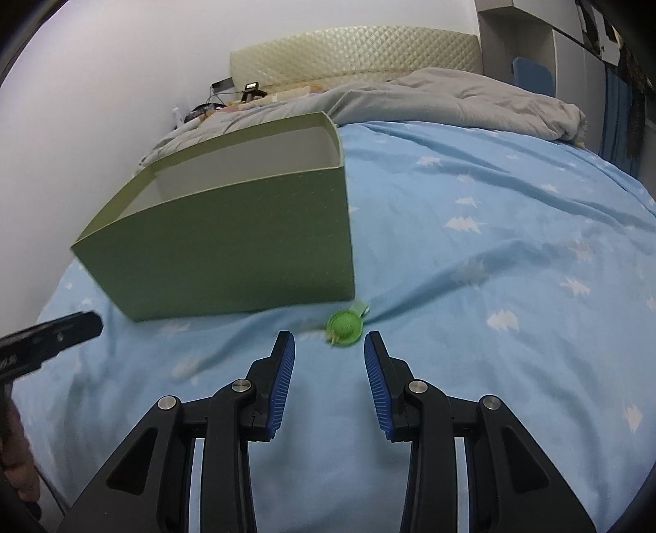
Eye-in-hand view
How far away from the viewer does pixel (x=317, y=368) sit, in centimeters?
15.1 centimeters
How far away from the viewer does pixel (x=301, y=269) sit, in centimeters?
16.6 centimeters
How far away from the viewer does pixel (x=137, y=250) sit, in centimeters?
14.8 centimeters
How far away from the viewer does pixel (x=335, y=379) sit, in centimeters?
14.4 centimeters
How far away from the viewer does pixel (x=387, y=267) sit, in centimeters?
20.3 centimeters
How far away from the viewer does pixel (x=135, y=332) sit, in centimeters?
19.3 centimeters
